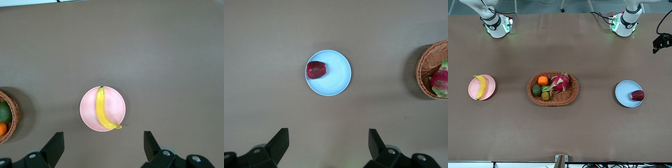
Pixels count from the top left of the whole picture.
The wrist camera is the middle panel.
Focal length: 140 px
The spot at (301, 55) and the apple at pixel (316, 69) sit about 0.120 m from each other.
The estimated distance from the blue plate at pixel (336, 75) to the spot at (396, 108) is 0.322 m.
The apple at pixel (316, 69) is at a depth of 0.543 m.
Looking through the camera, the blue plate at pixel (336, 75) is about 0.607 m away.
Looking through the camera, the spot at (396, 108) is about 0.634 m away.
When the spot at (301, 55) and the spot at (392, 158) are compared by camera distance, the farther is the spot at (301, 55).
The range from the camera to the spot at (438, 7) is 0.571 m.
